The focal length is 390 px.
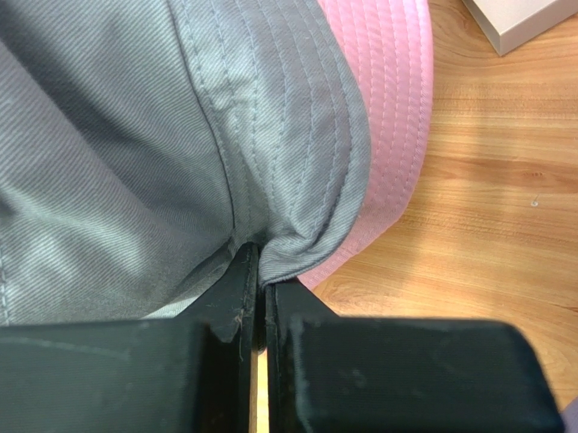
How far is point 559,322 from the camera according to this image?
0.207 metres

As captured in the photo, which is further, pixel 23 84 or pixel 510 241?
pixel 510 241

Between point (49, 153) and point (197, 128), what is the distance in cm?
4.5

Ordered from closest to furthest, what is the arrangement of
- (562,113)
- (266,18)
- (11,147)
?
(11,147) → (266,18) → (562,113)

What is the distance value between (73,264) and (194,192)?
0.045 meters

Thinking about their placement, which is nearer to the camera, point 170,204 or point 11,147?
point 11,147

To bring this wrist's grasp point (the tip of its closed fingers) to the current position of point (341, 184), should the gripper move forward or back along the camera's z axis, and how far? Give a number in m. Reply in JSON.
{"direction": "back", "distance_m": 0.031}

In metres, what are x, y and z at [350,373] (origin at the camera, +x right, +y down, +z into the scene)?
(0.005, 0.013, 0.032)

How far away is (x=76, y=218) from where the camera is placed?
0.330 feet

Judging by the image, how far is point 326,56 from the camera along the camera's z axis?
118 millimetres

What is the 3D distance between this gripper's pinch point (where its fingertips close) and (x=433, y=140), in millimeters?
146

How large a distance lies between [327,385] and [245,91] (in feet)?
0.320

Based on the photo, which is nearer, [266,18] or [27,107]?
[27,107]

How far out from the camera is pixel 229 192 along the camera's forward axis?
5.40 inches

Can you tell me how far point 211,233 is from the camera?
135 millimetres

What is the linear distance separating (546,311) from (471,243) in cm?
4.9

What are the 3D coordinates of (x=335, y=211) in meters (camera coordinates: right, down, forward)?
(0.014, -0.001, 0.118)

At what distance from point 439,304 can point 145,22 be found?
0.681ft

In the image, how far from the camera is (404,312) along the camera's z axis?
23.9 centimetres

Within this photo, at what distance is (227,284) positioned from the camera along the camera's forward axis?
0.105 metres

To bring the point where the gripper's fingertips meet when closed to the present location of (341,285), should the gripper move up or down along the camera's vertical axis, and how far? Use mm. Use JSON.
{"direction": "down", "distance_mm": 29}

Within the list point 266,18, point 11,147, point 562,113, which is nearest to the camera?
point 11,147

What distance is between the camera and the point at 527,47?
22.3 cm

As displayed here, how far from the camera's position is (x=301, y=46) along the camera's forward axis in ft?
0.377

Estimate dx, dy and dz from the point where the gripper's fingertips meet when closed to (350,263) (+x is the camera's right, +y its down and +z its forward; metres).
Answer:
(0.049, 0.014, 0.106)

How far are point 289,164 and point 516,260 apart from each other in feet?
0.540

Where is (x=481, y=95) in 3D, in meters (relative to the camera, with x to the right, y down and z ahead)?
(0.112, -0.070, 0.230)
